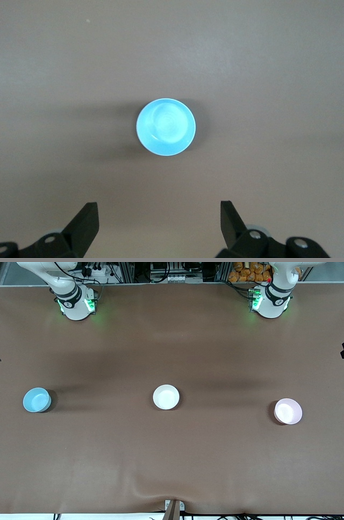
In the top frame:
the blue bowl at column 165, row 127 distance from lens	46.8 cm
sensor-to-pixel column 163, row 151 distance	45.4 cm
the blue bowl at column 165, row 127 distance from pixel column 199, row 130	7.6 cm
